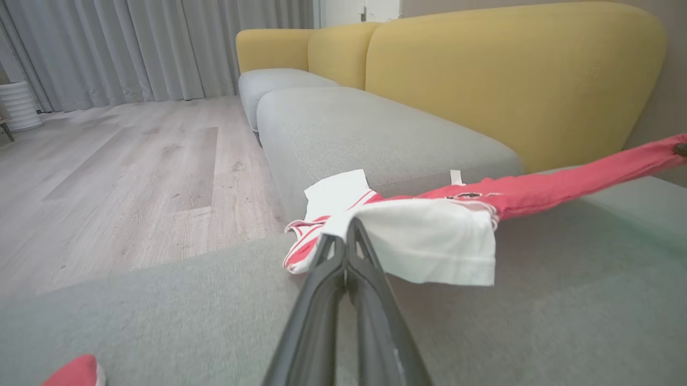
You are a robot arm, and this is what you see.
The vector from the white sleeve at (429, 242) to the wooden floor at (117, 172) has a length of sixty-six inches.
Compared with the white sleeve at (429, 242), point (476, 83) is farther from the lens by twenty-six inches.
From the look of it, point (138, 200) is forty-two inches from the camera.
